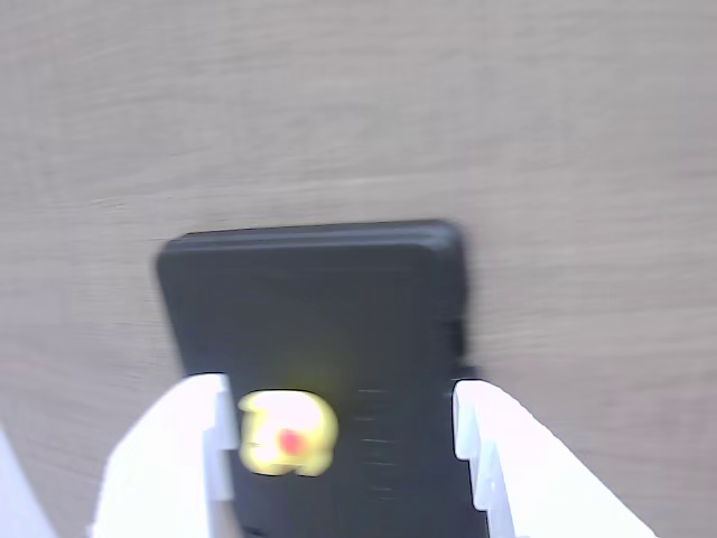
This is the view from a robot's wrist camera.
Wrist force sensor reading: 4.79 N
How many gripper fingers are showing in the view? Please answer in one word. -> Two
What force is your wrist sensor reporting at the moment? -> The wrist force sensor reads 4.79 N.
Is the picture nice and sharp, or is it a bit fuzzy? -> It is rather blurry, with soft edges throughout.
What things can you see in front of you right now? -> A dark slab, a small yellow object, white gripper fingers
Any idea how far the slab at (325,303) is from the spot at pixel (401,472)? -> around 7.8 centimetres
